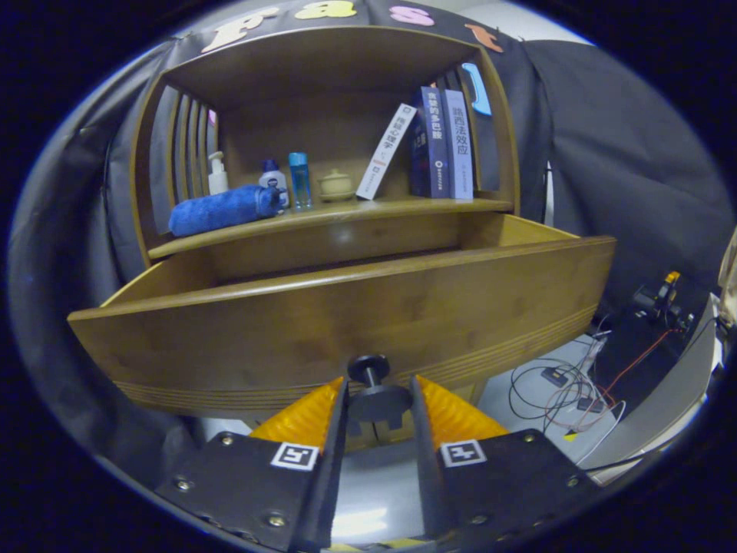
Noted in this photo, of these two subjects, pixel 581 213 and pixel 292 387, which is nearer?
pixel 292 387

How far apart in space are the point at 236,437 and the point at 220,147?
2.287 feet

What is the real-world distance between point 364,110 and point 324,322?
2.140 ft

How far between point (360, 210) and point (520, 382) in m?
1.021

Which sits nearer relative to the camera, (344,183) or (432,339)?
(432,339)

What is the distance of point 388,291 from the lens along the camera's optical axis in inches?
5.27

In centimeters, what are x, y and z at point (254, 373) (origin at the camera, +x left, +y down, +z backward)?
(7.7, 7.3, -14.4)

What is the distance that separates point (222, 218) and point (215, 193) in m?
0.213

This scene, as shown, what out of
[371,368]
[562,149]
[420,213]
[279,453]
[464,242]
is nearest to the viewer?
[279,453]

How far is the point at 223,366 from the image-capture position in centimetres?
13.8

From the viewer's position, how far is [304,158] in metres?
0.479

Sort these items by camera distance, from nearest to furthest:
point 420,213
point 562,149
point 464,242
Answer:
1. point 420,213
2. point 464,242
3. point 562,149

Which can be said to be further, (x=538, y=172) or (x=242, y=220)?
(x=538, y=172)

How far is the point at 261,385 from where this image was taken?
149 millimetres

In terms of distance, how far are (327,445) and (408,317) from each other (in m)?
0.093

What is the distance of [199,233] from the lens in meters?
0.316

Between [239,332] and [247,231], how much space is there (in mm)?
193

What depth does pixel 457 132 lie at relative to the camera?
1.126 ft

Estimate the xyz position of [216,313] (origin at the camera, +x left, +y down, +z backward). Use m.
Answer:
(0.085, 0.023, -0.121)

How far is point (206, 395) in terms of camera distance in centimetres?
14.8

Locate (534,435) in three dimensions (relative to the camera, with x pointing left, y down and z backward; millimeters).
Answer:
(-57, 63, -55)

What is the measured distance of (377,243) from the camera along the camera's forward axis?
1.479ft

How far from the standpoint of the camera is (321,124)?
517mm
